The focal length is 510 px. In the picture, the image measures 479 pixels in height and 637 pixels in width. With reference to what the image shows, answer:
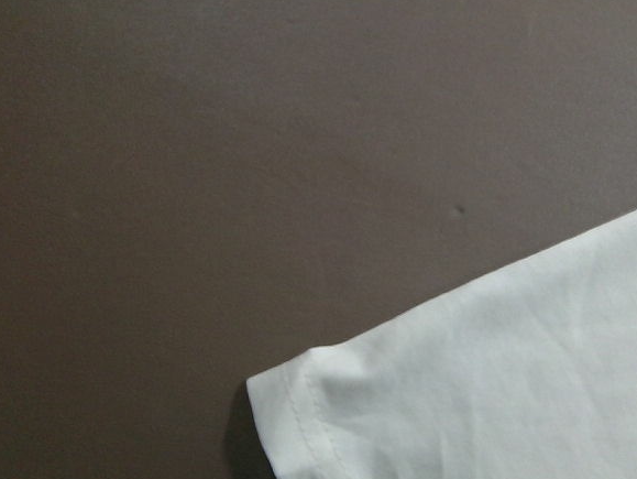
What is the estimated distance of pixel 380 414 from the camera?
15.5 centimetres

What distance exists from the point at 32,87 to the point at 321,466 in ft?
0.514

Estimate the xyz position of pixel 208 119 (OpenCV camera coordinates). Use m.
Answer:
(-0.037, -0.041, 0.175)

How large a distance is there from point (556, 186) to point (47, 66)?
179mm

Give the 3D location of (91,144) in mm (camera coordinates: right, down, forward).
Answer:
(-76, -32, 173)

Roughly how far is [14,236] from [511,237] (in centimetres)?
16.1

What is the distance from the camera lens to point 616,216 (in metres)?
0.171

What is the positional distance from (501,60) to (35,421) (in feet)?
0.635

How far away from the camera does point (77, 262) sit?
165 mm

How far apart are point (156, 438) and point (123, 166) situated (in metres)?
0.087

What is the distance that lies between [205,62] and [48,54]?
0.054m

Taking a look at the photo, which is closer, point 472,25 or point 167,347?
point 167,347

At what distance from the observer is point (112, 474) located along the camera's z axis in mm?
152

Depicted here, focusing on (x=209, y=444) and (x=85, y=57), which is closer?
(x=209, y=444)

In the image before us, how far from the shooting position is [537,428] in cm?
15.5

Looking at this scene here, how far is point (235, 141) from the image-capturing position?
0.174 meters

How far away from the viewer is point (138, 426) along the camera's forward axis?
0.155 m

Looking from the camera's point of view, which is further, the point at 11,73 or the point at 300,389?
the point at 11,73

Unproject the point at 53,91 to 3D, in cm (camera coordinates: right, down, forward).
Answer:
(-9.0, -5.0, 17.7)

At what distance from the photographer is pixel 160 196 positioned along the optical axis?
0.556ft

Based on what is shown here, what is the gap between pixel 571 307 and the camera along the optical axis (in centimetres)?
16.3
